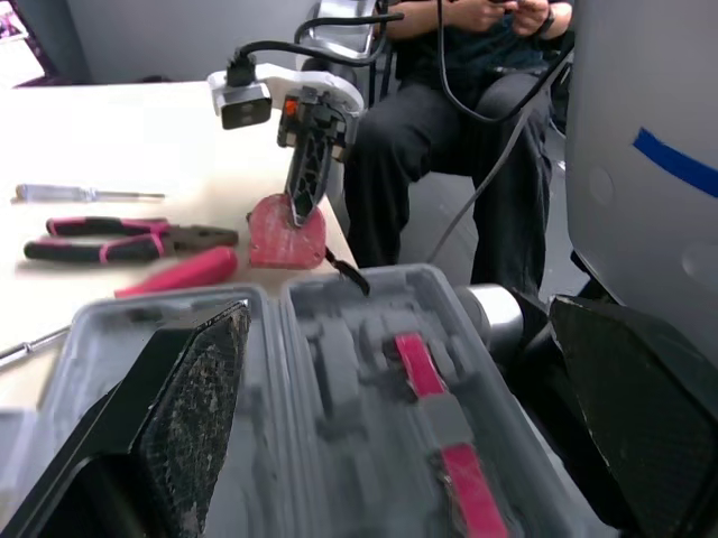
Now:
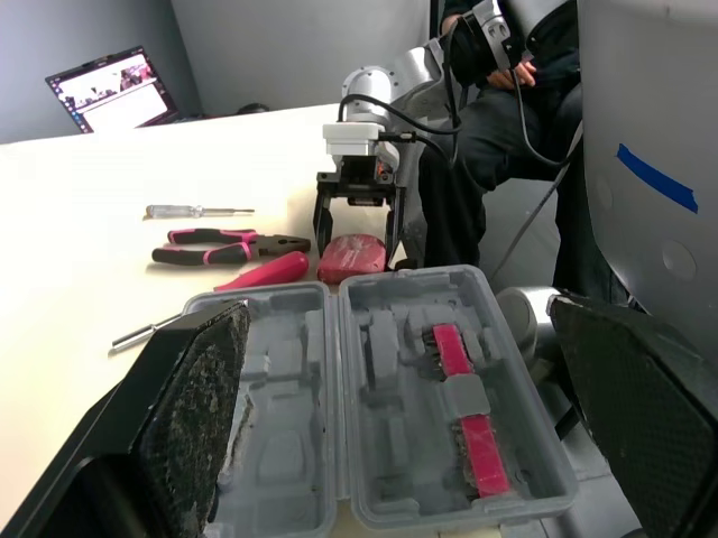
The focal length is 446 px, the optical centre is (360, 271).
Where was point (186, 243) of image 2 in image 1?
[74, 235]
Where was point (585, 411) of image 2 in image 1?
on the gripper
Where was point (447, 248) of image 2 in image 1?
[372, 243]
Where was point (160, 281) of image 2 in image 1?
[39, 284]
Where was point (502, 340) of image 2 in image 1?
[473, 350]
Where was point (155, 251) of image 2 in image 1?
[29, 245]
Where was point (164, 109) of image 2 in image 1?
[41, 72]
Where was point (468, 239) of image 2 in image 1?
[392, 232]
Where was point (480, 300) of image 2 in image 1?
[443, 304]
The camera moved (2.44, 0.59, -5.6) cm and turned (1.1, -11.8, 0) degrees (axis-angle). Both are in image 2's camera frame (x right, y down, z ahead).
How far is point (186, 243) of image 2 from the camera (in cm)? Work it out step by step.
In image 1: (74, 235)
Lens distortion: small
Without the rotation = (74, 235) rotated by (-1.1, 11.8, 0) degrees = (190, 247)
Shift in x = 190 - 186 = 4 px, too small to triangulate
Estimated depth ≈ 45.8 cm
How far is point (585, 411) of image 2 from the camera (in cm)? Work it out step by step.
In image 1: it moves with the camera, so can't triangulate
Estimated depth ≈ 9.1 cm
